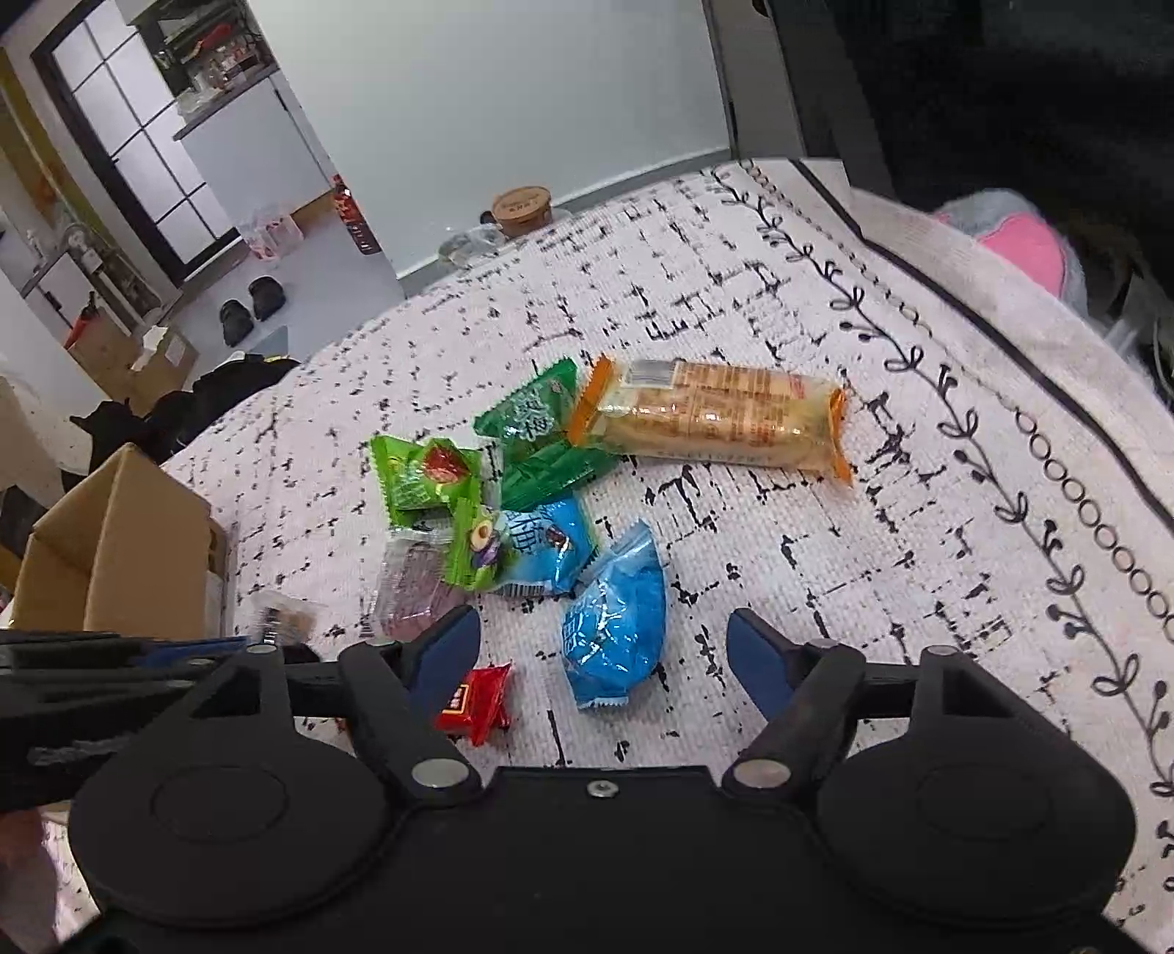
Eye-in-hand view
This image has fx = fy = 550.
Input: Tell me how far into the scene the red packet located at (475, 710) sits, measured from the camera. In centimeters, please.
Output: 17.5 centimeters.
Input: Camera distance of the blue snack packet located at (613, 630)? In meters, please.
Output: 0.166 meters.
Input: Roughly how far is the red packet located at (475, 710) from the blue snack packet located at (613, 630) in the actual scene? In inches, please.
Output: 2.3 inches.
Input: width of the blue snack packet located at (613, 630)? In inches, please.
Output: 1.3 inches.
